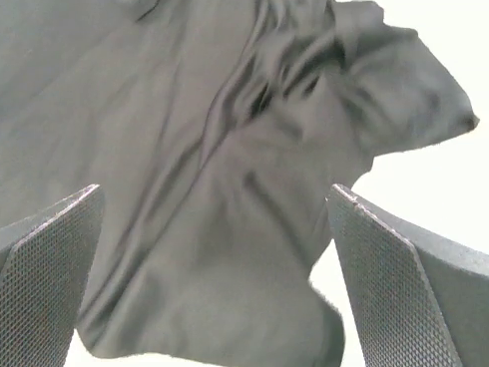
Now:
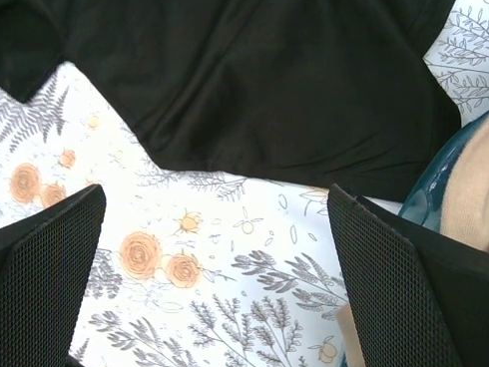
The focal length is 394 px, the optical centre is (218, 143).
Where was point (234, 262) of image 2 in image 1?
out of view
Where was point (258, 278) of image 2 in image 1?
out of view
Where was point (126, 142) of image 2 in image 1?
hidden
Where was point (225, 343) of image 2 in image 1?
out of view
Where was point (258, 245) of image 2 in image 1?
out of view
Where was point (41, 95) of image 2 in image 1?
out of view
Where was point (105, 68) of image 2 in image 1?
hidden
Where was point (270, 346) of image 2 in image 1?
out of view
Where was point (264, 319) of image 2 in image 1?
out of view
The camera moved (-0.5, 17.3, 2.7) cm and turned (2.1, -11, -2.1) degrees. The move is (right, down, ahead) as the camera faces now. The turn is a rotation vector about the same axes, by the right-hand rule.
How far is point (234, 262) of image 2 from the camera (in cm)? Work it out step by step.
In image 1: out of view, so can't triangulate
Depth by eye ≈ 29.6 cm
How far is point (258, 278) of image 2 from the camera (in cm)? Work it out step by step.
In image 1: out of view, so can't triangulate
Depth by eye ≈ 28.8 cm
